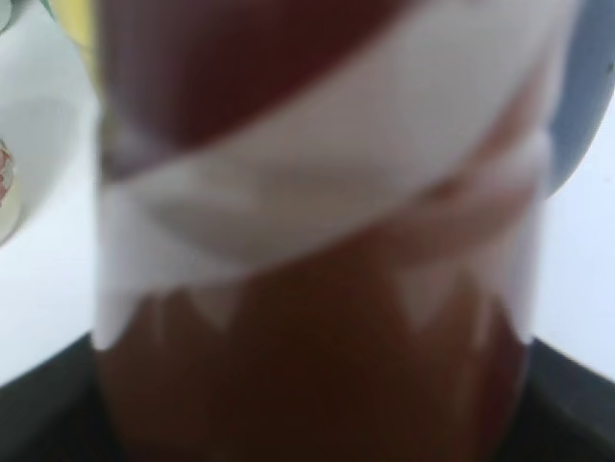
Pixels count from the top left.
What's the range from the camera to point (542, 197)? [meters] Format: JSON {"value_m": 0.183}
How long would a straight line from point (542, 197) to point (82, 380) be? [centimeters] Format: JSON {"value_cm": 16.9}
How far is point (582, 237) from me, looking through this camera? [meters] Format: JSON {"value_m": 0.171}
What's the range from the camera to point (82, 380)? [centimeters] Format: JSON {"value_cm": 7.5}
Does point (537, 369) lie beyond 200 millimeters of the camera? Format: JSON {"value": false}
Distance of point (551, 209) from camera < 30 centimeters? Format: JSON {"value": true}
